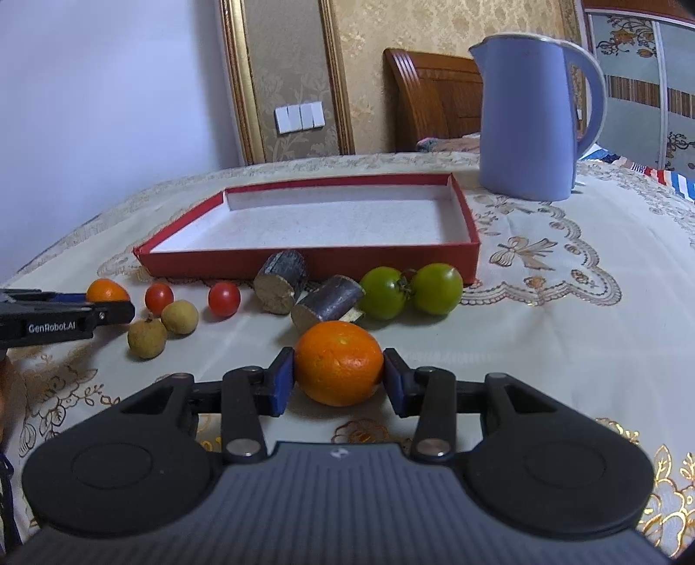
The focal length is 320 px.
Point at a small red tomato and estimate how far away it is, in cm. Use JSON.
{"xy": [223, 297], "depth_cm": 22.8}
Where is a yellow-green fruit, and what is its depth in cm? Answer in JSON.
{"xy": [179, 316], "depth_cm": 21.0}
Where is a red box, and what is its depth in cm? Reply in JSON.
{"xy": [348, 226], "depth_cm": 34.2}
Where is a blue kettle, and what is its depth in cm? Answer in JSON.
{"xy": [532, 150], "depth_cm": 34.5}
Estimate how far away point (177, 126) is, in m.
0.916
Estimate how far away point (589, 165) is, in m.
0.527
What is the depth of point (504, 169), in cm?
38.2
